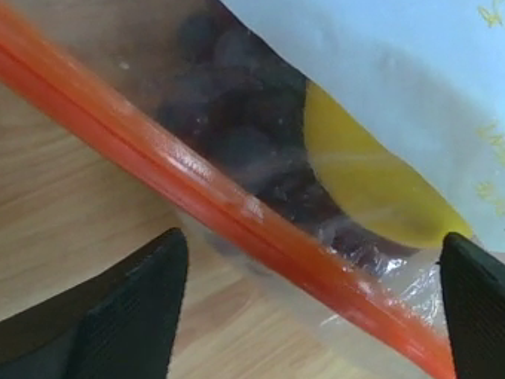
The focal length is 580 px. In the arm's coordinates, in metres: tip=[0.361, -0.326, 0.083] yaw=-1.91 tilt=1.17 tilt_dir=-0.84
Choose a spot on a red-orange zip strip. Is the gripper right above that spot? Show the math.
Red-orange zip strip: pixel (149, 158)
Going straight down, the gripper lands at: (311, 253)
Gap right in the picture ≈ -0.045 m
Gap up in the picture ≈ 0.021 m
Picture right, in the arm's axes = (cos(yaw), sin(yaw)) = (cos(-1.91), sin(-1.91)) = (-0.333, -0.943)
Picture up, in the arm's axes = (-sin(yaw), cos(yaw)) = (0.943, -0.333)
Move = gap right · picture right + gap up · picture up = -0.045 · (-0.333, -0.943) + 0.021 · (0.943, -0.333) = (0.035, 0.035) m
Target = tip + move = (0.361, -0.326) + (0.035, 0.035) = (0.396, -0.291) m
Length of the move = √(0.035² + 0.035²) = 0.049 m
Lined up (within 0.02 m)? 0.049 ≥ 0.02, so no
